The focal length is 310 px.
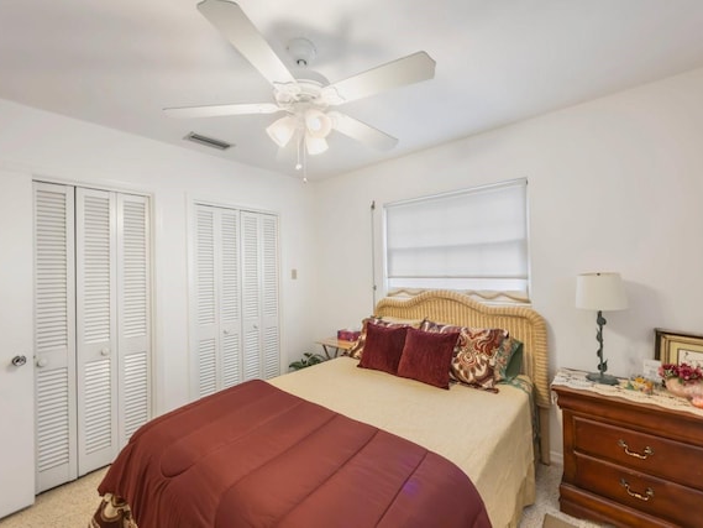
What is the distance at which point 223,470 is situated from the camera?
1.24 m

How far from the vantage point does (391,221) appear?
329 centimetres

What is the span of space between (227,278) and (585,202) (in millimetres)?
3133

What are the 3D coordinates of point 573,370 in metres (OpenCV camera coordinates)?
(1.56, 0.74, 2.12)

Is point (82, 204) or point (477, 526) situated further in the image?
point (82, 204)

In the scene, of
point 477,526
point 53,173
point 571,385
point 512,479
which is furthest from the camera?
point 53,173

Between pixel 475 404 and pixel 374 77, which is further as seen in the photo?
pixel 475 404

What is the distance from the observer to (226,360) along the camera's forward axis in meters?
3.14

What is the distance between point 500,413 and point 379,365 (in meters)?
0.93

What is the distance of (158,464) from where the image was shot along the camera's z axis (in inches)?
54.7

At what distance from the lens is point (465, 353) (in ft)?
7.20

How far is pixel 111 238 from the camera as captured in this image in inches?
98.1

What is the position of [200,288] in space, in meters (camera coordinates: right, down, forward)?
(-1.42, 0.23, 2.97)

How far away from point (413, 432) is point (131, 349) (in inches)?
92.1

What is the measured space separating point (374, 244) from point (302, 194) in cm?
121

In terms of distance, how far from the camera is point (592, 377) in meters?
1.93

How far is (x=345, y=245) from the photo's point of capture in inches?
144

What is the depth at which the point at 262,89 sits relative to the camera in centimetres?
190

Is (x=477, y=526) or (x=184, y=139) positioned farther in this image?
(x=184, y=139)

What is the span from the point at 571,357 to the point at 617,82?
71.7 inches

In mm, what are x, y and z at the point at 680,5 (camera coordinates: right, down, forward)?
(1439, -1128, 1315)

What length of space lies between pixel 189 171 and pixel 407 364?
256 centimetres

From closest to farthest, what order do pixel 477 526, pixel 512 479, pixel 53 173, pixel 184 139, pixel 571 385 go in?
1. pixel 477 526
2. pixel 512 479
3. pixel 571 385
4. pixel 53 173
5. pixel 184 139
